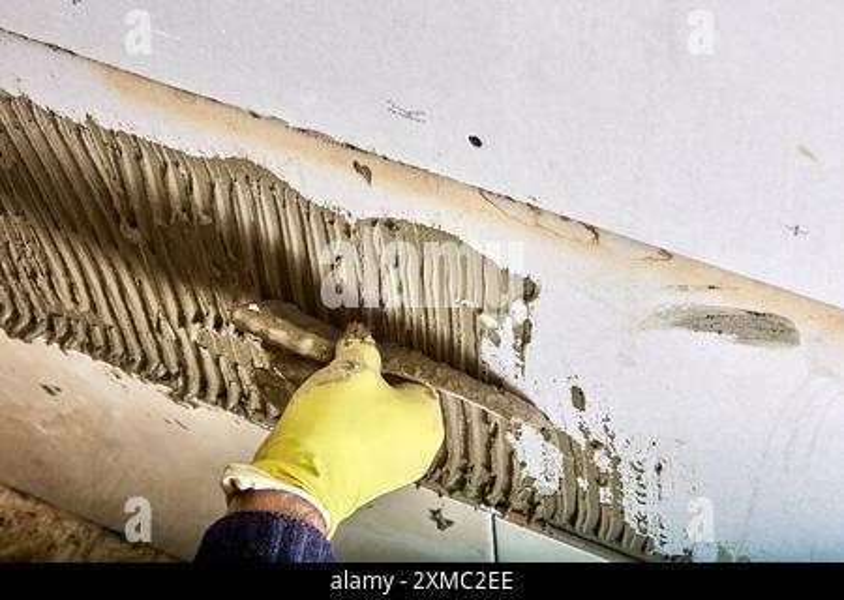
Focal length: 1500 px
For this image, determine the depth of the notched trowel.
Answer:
Around 117.0 cm.
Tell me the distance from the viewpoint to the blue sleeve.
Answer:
It's about 103.5 cm away.
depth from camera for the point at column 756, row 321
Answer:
Looks like 97.7 cm.
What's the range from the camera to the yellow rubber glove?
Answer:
Depth: 114.8 cm.
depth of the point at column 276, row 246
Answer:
Looks like 112.9 cm.
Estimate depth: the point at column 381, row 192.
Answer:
Maybe 102.9 cm.
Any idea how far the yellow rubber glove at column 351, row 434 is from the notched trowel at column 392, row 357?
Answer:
About 7.0 cm, straight-line.
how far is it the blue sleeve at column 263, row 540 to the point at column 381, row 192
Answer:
Around 25.4 cm, point to point.
